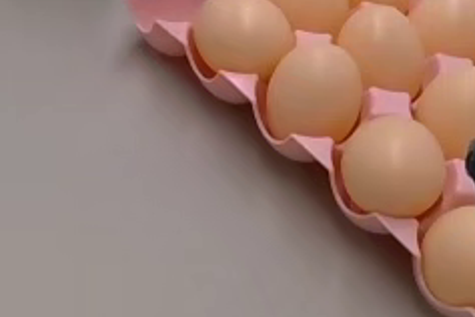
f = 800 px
The span of the egg near x=315, y=85 from edge to edge is 0.039 metres.
